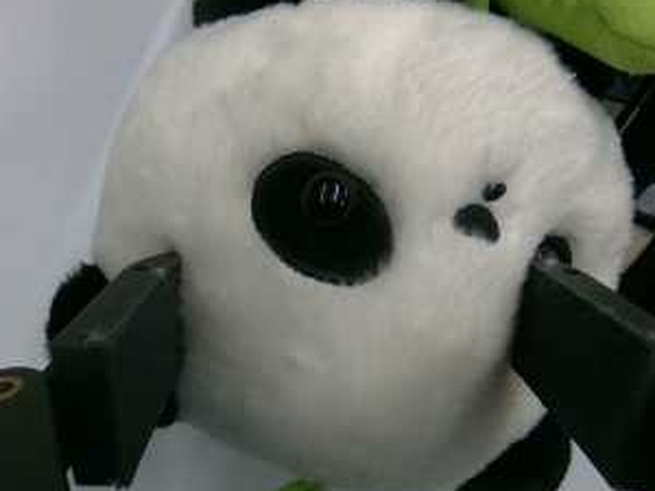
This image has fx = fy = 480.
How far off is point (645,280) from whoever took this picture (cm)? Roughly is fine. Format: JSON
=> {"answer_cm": 32}
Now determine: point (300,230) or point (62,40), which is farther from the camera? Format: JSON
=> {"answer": "point (62,40)"}
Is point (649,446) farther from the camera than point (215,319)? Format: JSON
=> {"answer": false}
